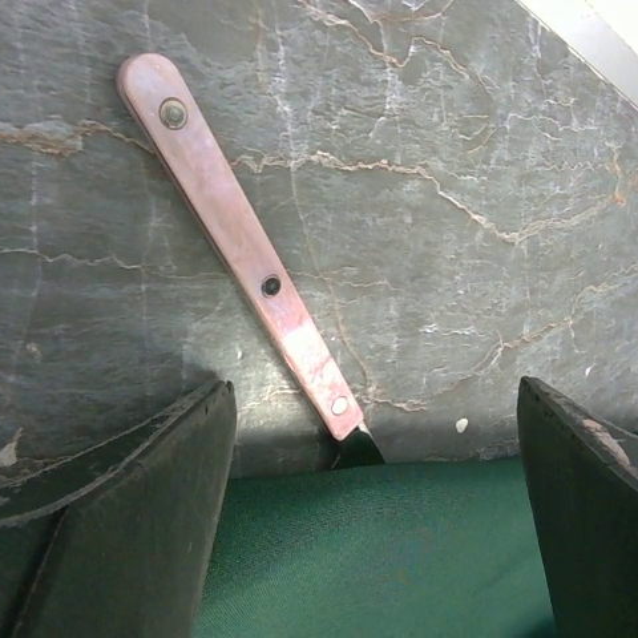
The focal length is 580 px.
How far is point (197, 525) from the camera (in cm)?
11.8
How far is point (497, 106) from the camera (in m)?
0.195
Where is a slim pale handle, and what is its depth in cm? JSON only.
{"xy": [150, 83], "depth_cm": 11.3}
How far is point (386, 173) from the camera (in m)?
0.170
